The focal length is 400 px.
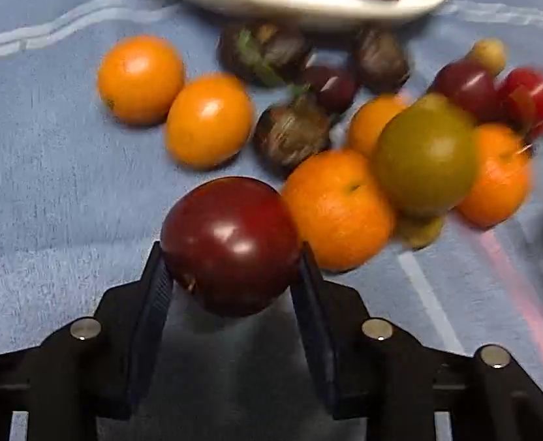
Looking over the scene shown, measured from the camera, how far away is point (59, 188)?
148 mm

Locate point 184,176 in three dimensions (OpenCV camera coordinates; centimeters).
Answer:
(-3.6, -1.8, 16.2)

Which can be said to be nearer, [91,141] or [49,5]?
[91,141]

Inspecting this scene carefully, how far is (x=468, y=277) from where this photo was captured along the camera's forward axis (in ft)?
0.527

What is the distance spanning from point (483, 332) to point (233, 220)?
0.401ft

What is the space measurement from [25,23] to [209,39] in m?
0.118

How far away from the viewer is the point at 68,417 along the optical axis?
0.184 ft

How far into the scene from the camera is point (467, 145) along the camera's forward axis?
12.1 cm

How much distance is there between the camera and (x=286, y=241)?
10.5 cm

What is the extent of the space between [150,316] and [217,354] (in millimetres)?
47

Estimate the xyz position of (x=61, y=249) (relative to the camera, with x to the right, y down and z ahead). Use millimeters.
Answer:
(-78, 13, 135)

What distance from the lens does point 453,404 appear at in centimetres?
7.4

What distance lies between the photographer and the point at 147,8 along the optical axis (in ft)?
0.668

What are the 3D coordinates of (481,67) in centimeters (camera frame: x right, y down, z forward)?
(11.3, -7.4, 17.8)

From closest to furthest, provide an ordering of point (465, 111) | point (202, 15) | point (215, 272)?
point (215, 272) < point (465, 111) < point (202, 15)

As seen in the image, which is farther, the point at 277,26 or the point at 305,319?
the point at 277,26

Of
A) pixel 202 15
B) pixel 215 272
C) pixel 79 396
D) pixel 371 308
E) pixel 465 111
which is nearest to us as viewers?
pixel 79 396

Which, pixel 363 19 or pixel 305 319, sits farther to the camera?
pixel 363 19

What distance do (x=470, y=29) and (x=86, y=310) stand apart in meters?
0.309

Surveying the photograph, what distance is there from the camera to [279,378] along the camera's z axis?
0.435 ft

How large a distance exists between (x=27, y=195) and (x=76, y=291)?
0.159ft

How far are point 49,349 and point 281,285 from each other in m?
0.060

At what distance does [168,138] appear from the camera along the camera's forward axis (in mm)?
151
